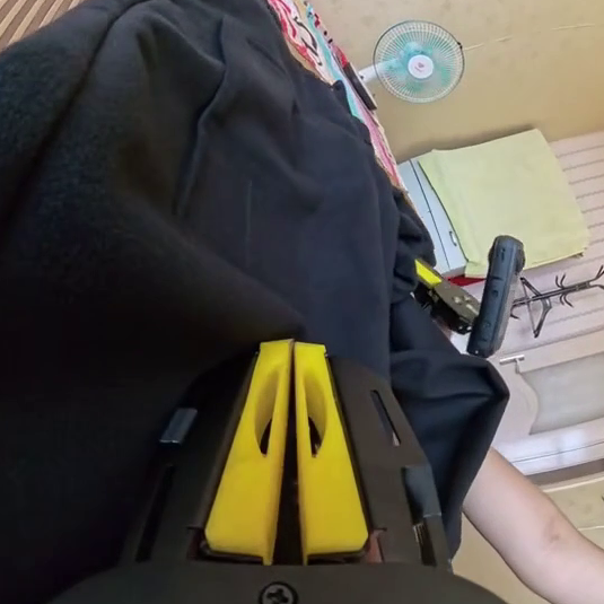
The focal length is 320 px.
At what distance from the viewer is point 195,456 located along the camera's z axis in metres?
0.071

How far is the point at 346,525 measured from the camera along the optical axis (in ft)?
0.191

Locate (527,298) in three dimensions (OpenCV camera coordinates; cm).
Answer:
(153.2, -7.5, 186.5)

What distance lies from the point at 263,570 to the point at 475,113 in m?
2.233

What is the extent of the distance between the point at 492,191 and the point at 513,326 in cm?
93.8

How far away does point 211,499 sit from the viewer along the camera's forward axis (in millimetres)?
62

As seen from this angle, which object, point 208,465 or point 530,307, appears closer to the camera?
point 208,465

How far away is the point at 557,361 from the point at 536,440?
614mm

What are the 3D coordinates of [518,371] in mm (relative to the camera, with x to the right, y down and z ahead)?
(1583, 452, 1967)

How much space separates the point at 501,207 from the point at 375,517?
87.12 inches

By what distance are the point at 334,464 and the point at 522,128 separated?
2.552 metres

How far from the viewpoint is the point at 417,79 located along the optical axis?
41.41 inches

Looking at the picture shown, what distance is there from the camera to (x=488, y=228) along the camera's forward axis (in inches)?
70.56

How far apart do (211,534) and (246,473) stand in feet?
0.058

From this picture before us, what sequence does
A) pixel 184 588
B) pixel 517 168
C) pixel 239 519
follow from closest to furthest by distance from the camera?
pixel 184 588 → pixel 239 519 → pixel 517 168

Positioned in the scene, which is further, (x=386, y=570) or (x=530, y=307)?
(x=530, y=307)

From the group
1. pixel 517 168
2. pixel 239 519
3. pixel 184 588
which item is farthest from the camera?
pixel 517 168

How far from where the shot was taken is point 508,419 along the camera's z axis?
1.984 metres

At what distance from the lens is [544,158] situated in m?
1.654

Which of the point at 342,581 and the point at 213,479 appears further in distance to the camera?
the point at 213,479

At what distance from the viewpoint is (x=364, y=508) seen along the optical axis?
0.062 meters

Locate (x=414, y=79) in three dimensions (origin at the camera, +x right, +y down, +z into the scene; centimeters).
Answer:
(43.7, -88.4, 105.5)

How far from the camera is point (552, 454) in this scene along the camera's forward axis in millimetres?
1762
